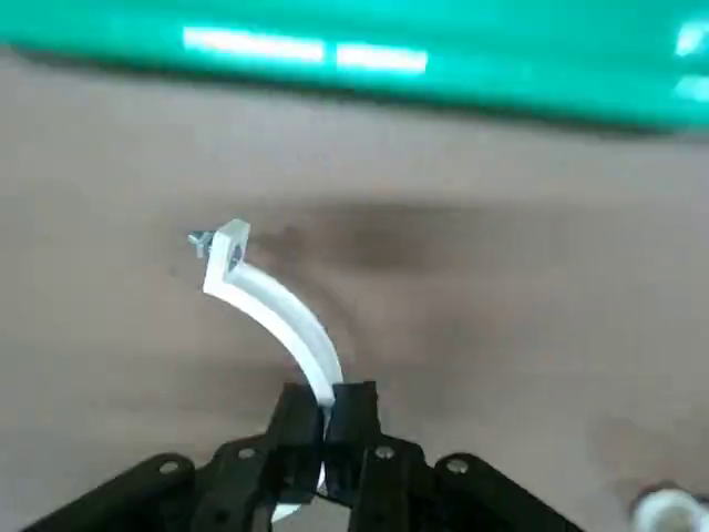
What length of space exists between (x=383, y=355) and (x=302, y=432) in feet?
0.301

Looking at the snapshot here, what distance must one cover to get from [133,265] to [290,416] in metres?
0.115

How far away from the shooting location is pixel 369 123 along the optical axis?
0.172m

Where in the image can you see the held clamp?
[277, 313]

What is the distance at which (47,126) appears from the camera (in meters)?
0.174

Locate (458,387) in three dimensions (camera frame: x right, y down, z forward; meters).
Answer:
(0.048, 0.056, 0.206)

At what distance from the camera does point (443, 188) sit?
0.587 feet

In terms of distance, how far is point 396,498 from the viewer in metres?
0.085

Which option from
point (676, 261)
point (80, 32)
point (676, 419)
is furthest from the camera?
point (676, 419)

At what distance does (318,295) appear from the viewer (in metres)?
0.193

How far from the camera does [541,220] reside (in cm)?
18.2

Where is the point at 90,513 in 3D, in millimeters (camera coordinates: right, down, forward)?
(-52, 47, 82)

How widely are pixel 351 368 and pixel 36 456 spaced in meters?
0.173

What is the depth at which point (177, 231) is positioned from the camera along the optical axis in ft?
0.609

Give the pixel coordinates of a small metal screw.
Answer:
(201, 241)

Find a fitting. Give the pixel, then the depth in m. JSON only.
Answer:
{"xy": [669, 513], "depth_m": 0.214}

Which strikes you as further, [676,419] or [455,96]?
[676,419]

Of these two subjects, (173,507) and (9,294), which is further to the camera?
(9,294)

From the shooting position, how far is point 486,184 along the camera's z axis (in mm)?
178

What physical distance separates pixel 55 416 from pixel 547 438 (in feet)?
0.812
